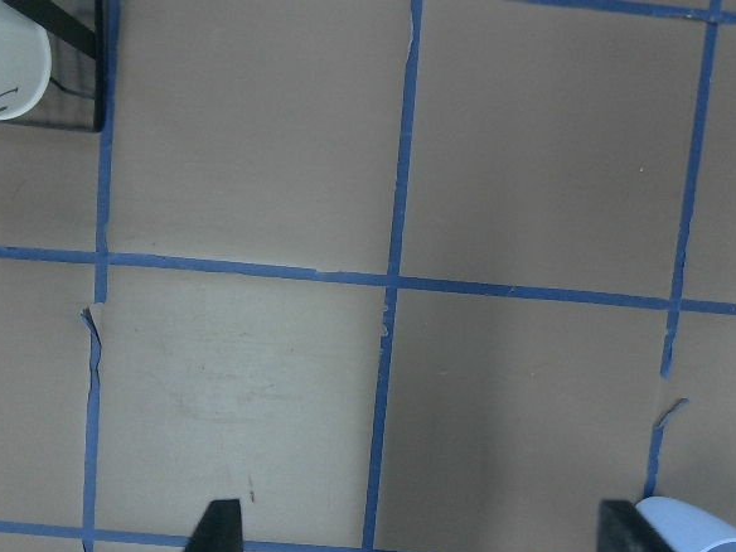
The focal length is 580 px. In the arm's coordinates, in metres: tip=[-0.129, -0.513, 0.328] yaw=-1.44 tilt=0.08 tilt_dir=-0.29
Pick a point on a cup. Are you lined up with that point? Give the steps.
Cup: pixel (6, 49)
Spot straight below the gripper: (375, 356)
Error right in the picture ≈ -0.228 m
Error up in the picture ≈ 0.209 m
Picture right, in the arm's axes = (cos(yaw), sin(yaw)) = (cos(-1.44), sin(-1.44)) = (0.130, -0.991)
Picture up, in the arm's axes = (-sin(yaw), cos(yaw)) = (0.991, 0.130)
Move = error right × picture right + error up × picture up = -0.228 × (0.130, -0.991) + 0.209 × (0.991, 0.130) = (0.177, 0.253) m
Goal = tip + move = (-0.129, -0.513) + (0.177, 0.253) = (0.048, -0.260) m
Length of the move = √(0.177² + 0.253²) = 0.309 m
Lined up (within 0.02 m)? 0.309 ≥ 0.02, so no
